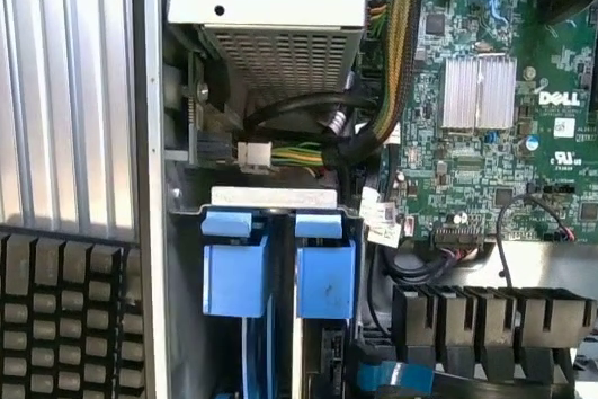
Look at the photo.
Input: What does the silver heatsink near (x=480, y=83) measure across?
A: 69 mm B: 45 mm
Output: B
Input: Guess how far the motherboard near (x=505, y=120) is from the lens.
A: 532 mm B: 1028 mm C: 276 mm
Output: C
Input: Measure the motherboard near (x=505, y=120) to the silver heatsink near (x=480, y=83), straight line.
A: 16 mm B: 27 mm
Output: B
